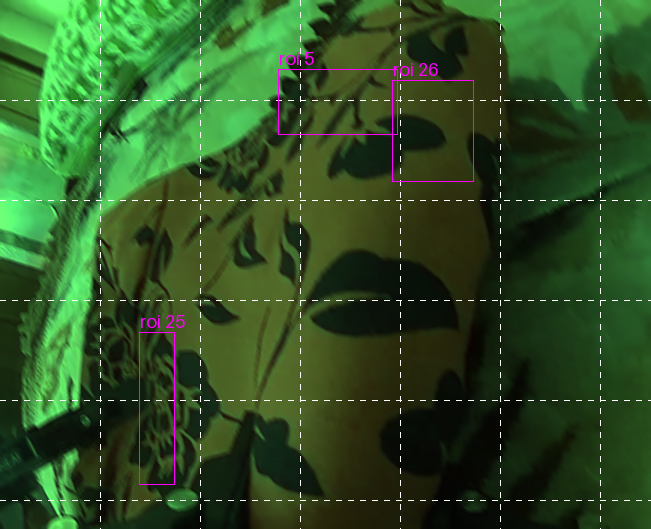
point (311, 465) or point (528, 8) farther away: Point (528, 8)
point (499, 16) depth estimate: 0.17 m
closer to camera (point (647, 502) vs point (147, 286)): Point (647, 502)
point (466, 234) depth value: 0.09 m
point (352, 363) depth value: 0.08 m
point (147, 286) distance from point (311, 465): 0.15 m
